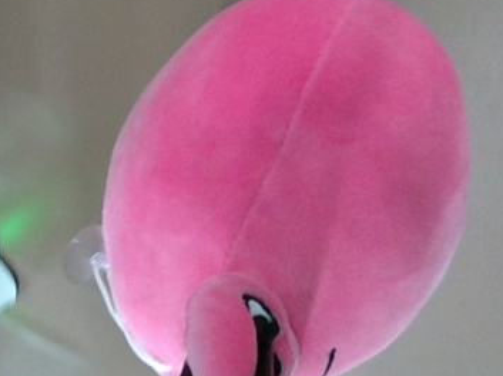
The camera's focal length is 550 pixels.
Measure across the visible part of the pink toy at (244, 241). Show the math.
Actual size ≈ 14.1 cm
Edges: (144, 356), (428, 33)
Size in pixels = √((428 − 144)² + (356 − 33)²) = 430 px
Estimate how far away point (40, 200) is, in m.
0.832
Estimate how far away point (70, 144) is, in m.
0.730
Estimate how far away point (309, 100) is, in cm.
16.9
